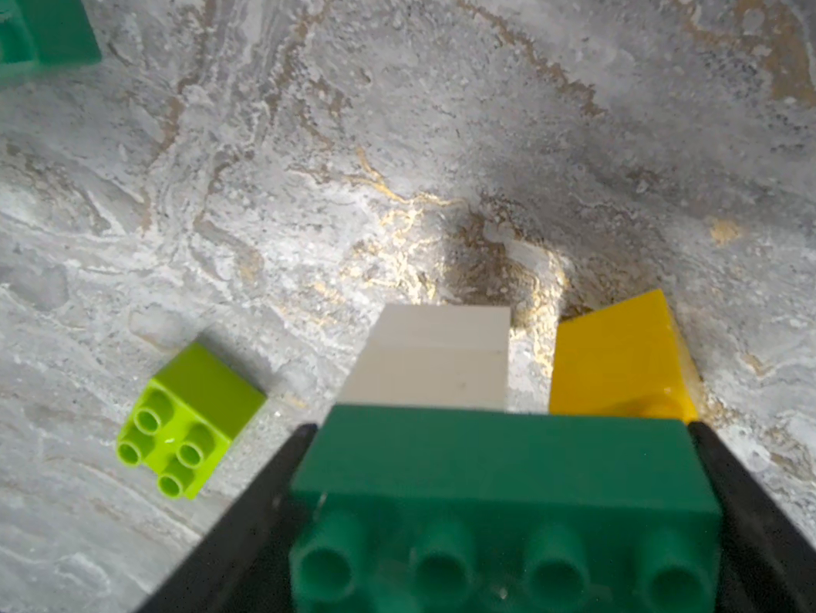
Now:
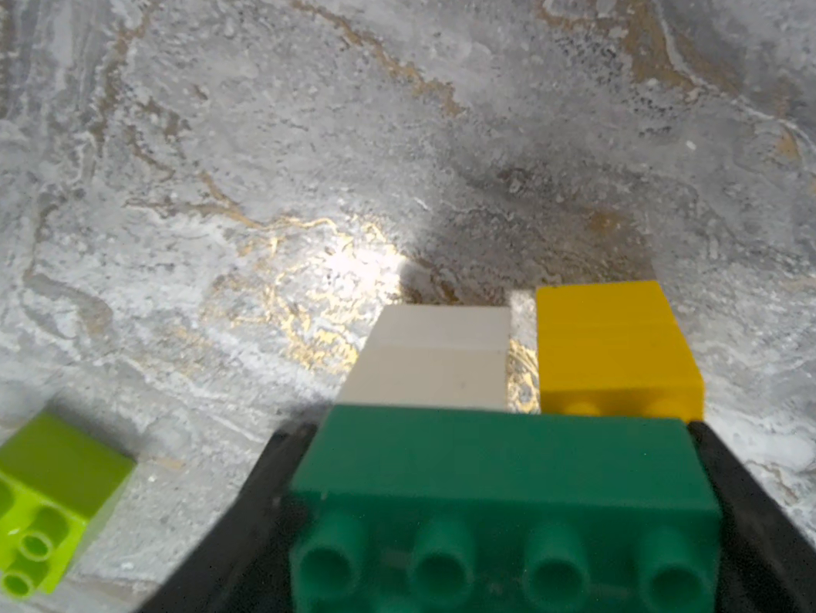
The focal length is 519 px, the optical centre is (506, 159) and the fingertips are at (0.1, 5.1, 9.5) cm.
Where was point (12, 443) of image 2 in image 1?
[171, 365]
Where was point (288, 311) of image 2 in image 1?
[416, 279]
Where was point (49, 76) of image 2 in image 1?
[238, 50]
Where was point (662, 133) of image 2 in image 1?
[795, 150]
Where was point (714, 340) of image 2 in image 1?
out of view
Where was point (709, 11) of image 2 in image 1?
out of view
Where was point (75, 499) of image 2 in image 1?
[222, 420]
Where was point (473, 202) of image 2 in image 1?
[599, 198]
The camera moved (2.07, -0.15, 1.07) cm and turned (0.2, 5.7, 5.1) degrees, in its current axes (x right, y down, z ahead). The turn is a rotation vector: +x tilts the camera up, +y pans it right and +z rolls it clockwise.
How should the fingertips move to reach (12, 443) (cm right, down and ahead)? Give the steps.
Match in image 1: (171, 365)
Lens distortion: small
With the camera's turn undone = (171, 365) rotated by (-0.2, -5.7, -5.1) degrees = (114, 416)
Parallax in x = 114 - 12 = 102 px
Pixels from centre = 114 - 506 = -392 px
Depth = (focal length * move right - pixels from centre * move ahead) / parallax = (519 * 2.07 - (-392) * 1.07) / 102 = (1074.33 - (-419.44)) / 102 = 1493.77 / 102 = 14.6 cm
Right of the camera: about -13.9 cm
Down from the camera: about 7.5 cm
Offset = (right, down, depth) - fingertips = (-13.9, 7.5, 14.6) - (0.1, 5.1, 9.5) = (-14.0, 2.4, 5.1) cm
Would closing now pinch that exact spot? no
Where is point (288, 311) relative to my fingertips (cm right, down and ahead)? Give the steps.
Match in image 1: (416, 279)
Lens distortion: small
With the camera's turn undone = (416, 279) rotated by (-0.2, -5.7, -5.1) degrees = (373, 294)
Parallax in x = 373 - 288 = 85 px
Pixels from centre = 373 - 506 = -133 px
Depth = (focal length * move right - pixels from centre * move ahead) / parallax = (519 * 2.07 - (-133) * 1.07) / 85 = (1074.33 - (-142.31)) / 85 = 1216.64 / 85 = 14.3 cm
Right of the camera: about -6.0 cm
Down from the camera: about 3.9 cm
Offset = (right, down, depth) - fingertips = (-6.0, 3.9, 14.3) - (0.1, 5.1, 9.5) = (-6.1, -1.2, 4.8) cm
Would closing now pinch that exact spot? no
